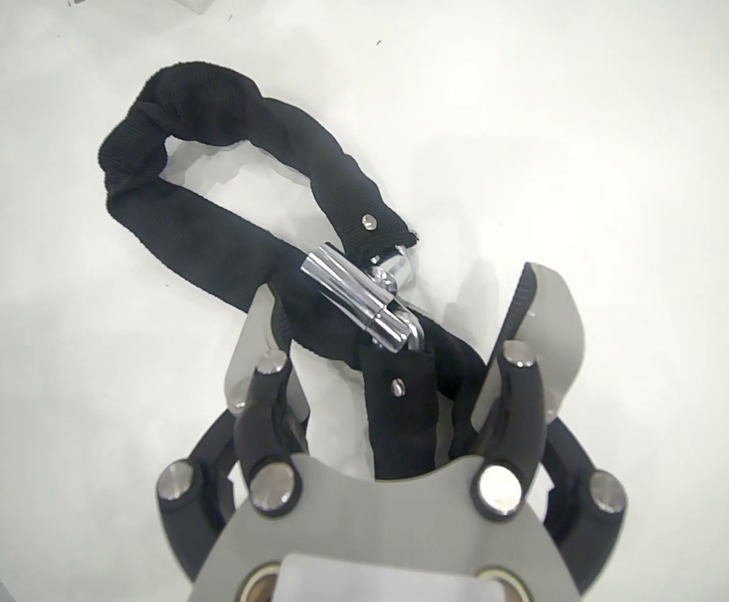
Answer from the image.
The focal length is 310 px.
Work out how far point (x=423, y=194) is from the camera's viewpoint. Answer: 5.5 inches
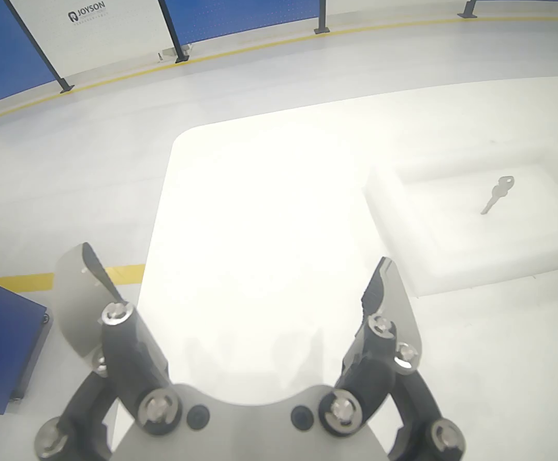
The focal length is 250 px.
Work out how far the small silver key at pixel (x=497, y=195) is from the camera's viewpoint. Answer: 11.3 inches
